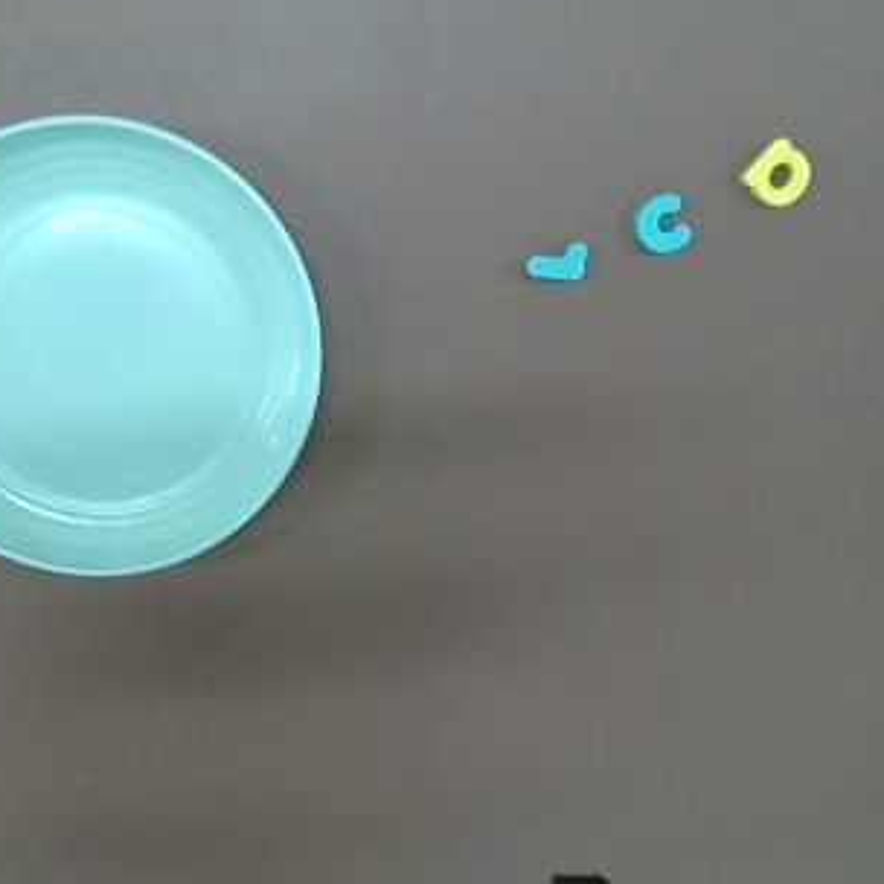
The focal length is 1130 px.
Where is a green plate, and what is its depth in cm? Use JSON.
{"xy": [94, 350], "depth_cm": 50.1}
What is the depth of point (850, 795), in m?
0.57
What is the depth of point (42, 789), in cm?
55.7
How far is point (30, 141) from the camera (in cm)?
46.6
